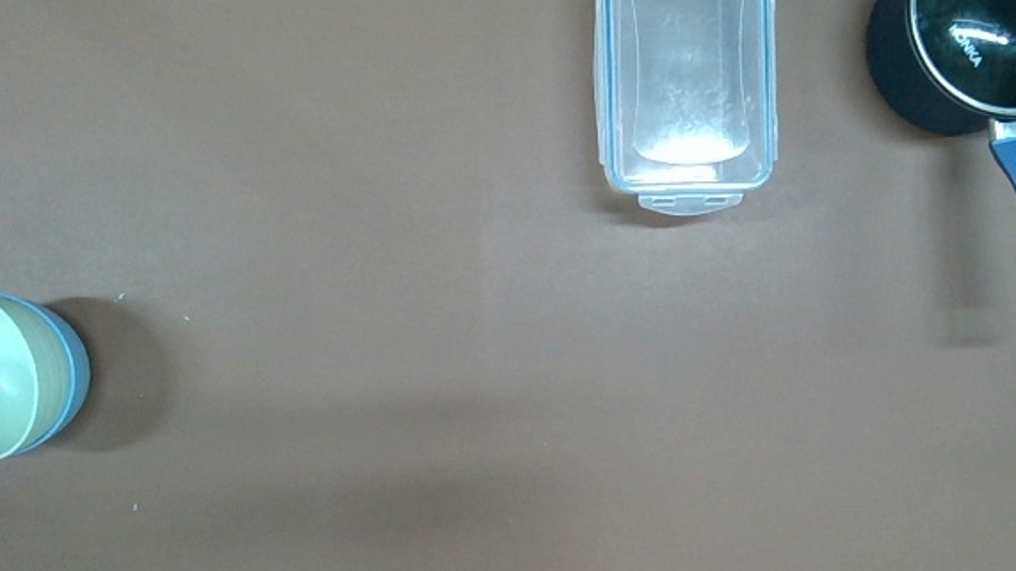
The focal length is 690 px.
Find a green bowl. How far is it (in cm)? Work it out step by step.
Position in the image: (20, 377)
Endpoints: (45, 308), (45, 442)
Apparent size = 442 − 308 = 134 px
Physical size ≈ 10.7 cm
Depth = focal length × physical size / apparent size = 690 × 10.7 / 134 = 55.1 cm
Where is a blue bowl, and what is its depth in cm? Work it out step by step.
Position in the image: (79, 386)
Endpoints: (45, 308), (45, 442)
Apparent size = 442 − 308 = 134 px
Physical size ≈ 10.7 cm
Depth = focal length × physical size / apparent size = 690 × 10.7 / 134 = 55.1 cm
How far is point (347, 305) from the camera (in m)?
0.60
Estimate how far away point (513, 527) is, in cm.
62.1
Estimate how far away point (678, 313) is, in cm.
61.1
